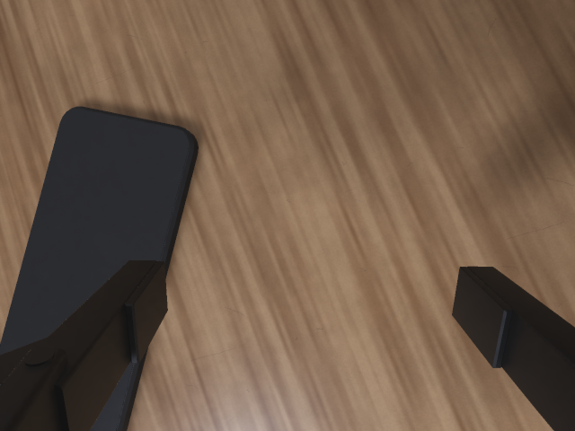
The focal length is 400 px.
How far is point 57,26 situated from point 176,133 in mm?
101

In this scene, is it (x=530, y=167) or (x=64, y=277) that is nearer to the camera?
(x=530, y=167)

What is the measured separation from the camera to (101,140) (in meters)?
0.20

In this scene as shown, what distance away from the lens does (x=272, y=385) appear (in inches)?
7.04

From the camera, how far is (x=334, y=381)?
0.571 ft

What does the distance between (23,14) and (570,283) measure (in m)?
0.30

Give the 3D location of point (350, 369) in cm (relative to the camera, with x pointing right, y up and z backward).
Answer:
(2.8, -6.7, -17.3)

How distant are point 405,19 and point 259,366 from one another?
17.3 cm

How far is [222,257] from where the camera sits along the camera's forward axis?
188mm

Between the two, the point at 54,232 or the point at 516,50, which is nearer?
the point at 516,50

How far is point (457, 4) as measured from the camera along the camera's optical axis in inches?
6.98

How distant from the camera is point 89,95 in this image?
0.21 meters

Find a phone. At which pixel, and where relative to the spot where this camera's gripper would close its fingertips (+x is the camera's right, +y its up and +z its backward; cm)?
(100,225), offset (-9.9, 1.8, -7.1)

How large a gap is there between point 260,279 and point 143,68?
12.4 cm

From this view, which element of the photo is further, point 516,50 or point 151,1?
point 151,1

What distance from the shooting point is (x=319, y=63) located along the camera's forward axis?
18.7cm

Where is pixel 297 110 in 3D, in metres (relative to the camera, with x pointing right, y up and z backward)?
(0.005, 0.050, -0.187)

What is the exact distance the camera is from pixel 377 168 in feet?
0.58
